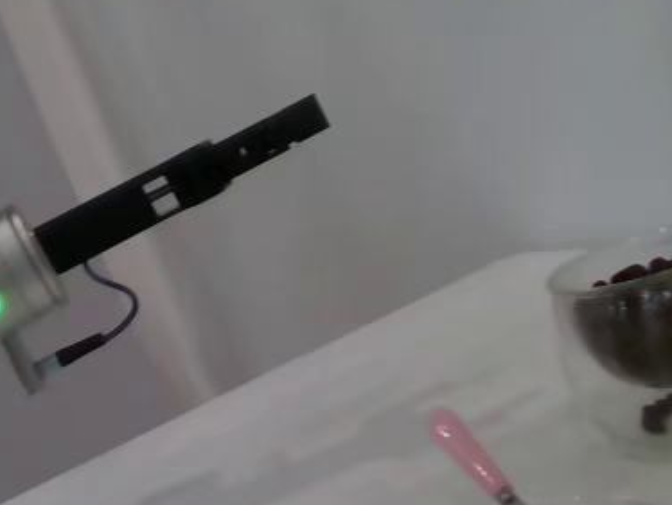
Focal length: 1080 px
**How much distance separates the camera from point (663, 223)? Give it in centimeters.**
77.8

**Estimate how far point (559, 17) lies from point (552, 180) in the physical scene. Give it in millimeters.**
141

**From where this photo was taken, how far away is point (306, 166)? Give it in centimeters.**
118.1

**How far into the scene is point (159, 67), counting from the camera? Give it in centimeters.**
138.8

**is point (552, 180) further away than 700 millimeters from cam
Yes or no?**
Yes.

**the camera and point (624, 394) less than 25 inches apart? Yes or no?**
Yes.

